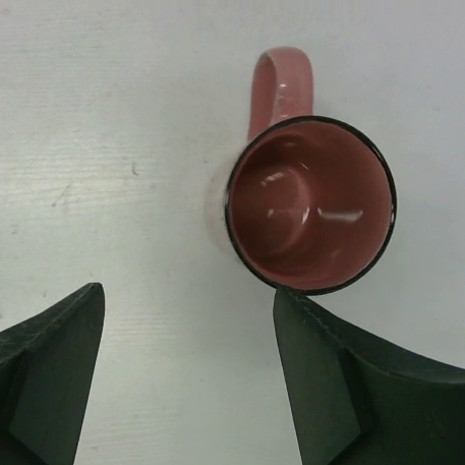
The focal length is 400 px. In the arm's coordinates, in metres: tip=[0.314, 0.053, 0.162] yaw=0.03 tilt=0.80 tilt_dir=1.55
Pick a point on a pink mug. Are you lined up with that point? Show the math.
Pink mug: pixel (310, 204)
Going straight down, the gripper lands at: (180, 253)
Gap right in the picture ≈ 0.097 m
Gap up in the picture ≈ 0.038 m
Picture right, in the arm's axes = (cos(yaw), sin(yaw)) = (cos(0.03), sin(0.03)) = (1.000, 0.030)
Picture up, in the arm's axes = (-sin(yaw), cos(yaw)) = (-0.030, 1.000)
Move = gap right × picture right + gap up × picture up = 0.097 × (1.000, 0.030) + 0.038 × (-0.030, 1.000) = (0.096, 0.041) m
Goal = tip + move = (0.314, 0.053) + (0.096, 0.041) = (0.410, 0.094) m
Length of the move = √(0.096² + 0.041²) = 0.104 m
Lined up (within 0.02 m)? 0.104 ≥ 0.02, so no
